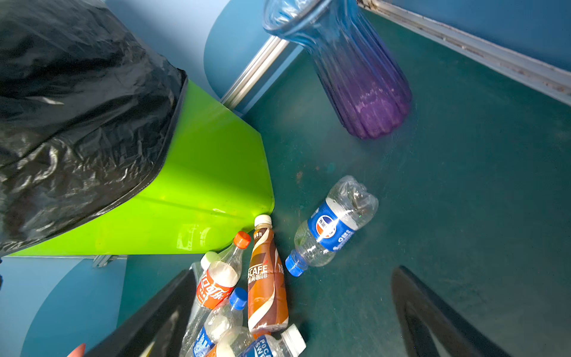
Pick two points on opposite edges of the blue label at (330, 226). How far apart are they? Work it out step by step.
Physical size ≈ 3.9 cm
Opposite edges: (317, 239), (338, 219)
Size in pixels = √((338 − 317)² + (239 − 219)²) = 29 px
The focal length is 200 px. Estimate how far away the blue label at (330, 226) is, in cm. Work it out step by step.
Depth = focal length × physical size / size in pixels = 200 × 3.9 / 29 = 26.9 cm
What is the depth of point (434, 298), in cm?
7.1
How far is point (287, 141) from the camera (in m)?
0.444
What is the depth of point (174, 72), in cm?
34.7
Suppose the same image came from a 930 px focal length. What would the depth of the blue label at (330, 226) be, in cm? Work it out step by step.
Depth = focal length × physical size / size in pixels = 930 × 3.9 / 29 = 125.1 cm
